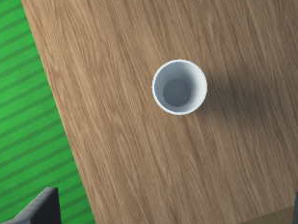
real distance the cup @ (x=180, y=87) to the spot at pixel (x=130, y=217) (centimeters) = 23.6
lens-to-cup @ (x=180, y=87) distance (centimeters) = 51.7
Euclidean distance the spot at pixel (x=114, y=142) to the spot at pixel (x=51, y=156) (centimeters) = 10.8
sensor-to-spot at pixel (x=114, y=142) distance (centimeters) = 52.4
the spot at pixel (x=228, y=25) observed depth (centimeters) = 51.9
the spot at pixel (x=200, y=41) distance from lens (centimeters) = 52.1
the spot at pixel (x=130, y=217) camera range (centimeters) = 52.0
